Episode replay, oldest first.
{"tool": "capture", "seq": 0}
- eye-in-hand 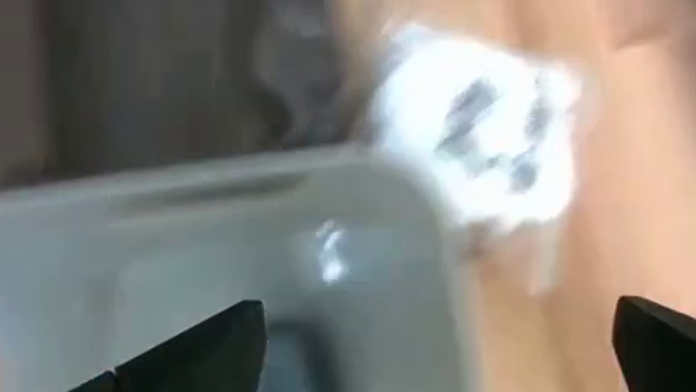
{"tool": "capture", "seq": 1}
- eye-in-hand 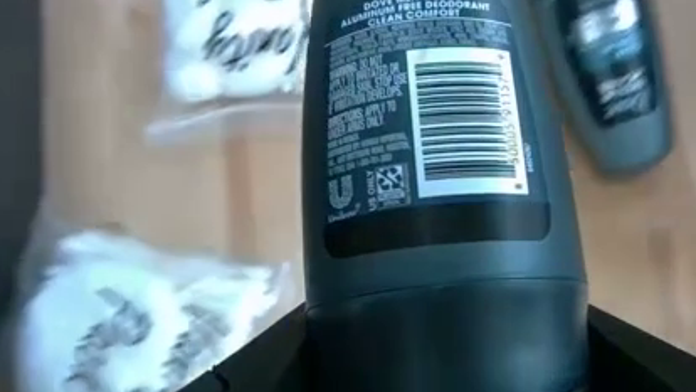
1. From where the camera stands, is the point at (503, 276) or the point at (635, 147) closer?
The point at (503, 276).
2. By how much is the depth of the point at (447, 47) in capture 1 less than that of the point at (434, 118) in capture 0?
11.1 cm.
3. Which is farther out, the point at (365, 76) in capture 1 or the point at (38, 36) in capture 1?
The point at (38, 36) in capture 1.
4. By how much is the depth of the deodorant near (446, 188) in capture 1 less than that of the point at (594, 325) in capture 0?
13.2 cm.
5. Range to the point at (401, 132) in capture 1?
7.8 cm.
